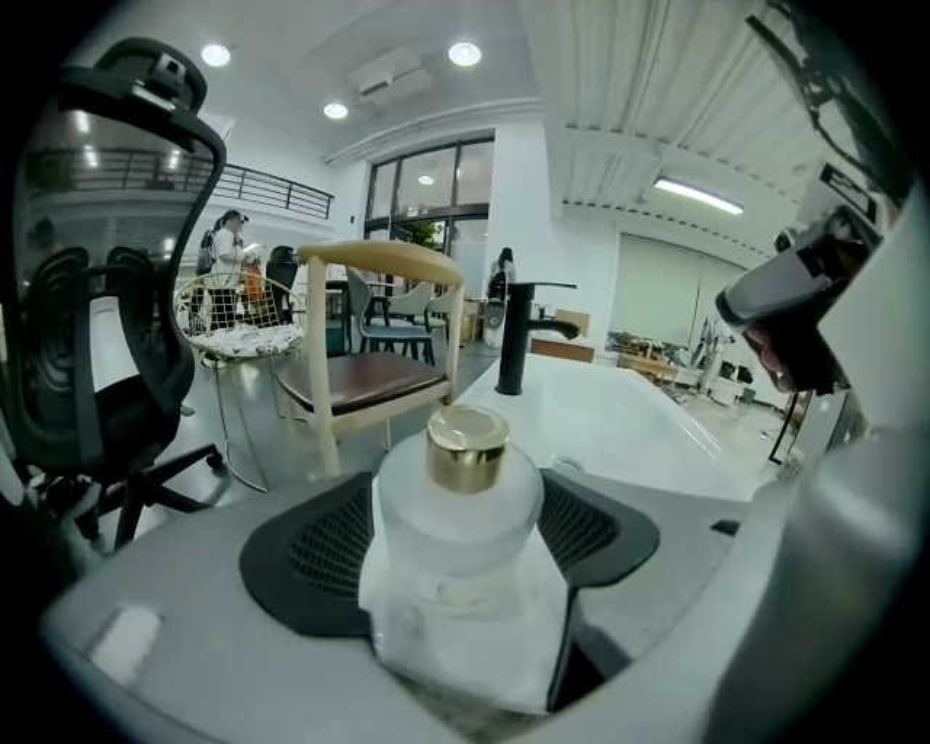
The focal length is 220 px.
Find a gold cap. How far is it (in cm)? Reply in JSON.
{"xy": [467, 438], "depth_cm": 6.3}
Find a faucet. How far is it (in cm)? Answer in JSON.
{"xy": [518, 324], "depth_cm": 32.7}
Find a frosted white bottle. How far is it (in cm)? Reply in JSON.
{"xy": [459, 494], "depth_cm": 6.2}
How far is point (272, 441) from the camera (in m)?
0.811
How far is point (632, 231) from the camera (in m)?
2.946
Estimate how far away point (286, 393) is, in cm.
39.9
